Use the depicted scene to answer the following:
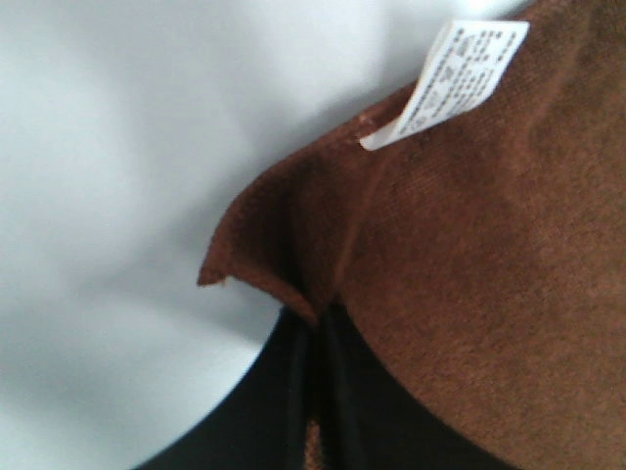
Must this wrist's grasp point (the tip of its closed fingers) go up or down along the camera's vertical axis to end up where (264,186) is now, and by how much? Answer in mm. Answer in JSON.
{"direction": "up", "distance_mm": 38}

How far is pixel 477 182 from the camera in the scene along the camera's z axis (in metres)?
0.132

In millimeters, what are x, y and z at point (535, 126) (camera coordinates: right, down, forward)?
(60, -23, 131)

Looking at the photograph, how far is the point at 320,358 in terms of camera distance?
0.340ft

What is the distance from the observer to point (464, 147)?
0.420 feet

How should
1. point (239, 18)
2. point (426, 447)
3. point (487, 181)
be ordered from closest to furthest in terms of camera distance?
point (426, 447)
point (239, 18)
point (487, 181)

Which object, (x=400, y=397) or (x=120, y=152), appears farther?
(x=120, y=152)

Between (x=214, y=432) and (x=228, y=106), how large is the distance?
71 millimetres

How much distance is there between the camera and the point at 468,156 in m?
0.129

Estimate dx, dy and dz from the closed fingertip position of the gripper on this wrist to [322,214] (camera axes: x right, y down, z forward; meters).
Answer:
(0.003, -0.031, -0.003)

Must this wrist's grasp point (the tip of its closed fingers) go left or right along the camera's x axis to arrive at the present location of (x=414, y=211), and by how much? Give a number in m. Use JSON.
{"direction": "right", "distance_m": 0.028}

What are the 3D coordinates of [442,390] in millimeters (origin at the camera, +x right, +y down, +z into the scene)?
(39, 53, 145)

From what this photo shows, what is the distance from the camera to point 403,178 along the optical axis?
127 millimetres

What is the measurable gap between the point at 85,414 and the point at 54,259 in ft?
0.135

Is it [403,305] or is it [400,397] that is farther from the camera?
[403,305]

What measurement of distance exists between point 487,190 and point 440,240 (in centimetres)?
1.9

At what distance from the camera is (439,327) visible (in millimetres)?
140

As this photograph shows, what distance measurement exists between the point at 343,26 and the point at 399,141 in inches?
1.22

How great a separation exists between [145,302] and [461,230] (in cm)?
8.5

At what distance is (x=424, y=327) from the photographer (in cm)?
13.9

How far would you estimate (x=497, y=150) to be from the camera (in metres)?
0.130

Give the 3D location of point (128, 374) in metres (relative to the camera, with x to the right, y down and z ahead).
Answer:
(-0.046, 0.040, 0.122)

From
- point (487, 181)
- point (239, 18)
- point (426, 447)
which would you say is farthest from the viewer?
point (487, 181)

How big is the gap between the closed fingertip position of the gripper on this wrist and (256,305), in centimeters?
1.7

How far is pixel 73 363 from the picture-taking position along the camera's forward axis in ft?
0.388

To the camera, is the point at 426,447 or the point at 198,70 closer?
the point at 426,447

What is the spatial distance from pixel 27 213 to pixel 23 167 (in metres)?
0.010
